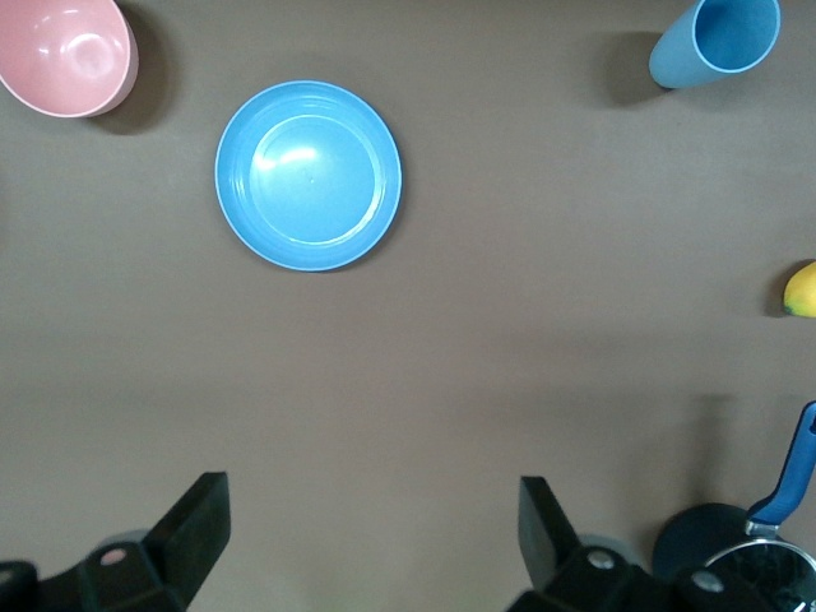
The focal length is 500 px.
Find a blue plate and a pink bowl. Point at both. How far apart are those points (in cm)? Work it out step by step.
Blue plate: at (307, 160), depth ~ 53.9 cm
Pink bowl: at (69, 58), depth ~ 51.8 cm
Difference in the image plane ~ 26.9 cm
Depth difference = 53.9 - 51.8 = 2.1 cm
Total distance = sqrt(difference in the image plane**2 + depth difference**2) = sqrt(26.9**2 + 2.1**2) = 27.0 cm
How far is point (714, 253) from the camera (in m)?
0.573
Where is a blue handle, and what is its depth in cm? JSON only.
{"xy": [778, 506], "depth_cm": 53.0}
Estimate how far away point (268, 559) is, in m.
0.631
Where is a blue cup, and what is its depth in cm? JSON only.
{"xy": [718, 38], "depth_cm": 50.0}
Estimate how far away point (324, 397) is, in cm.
59.4
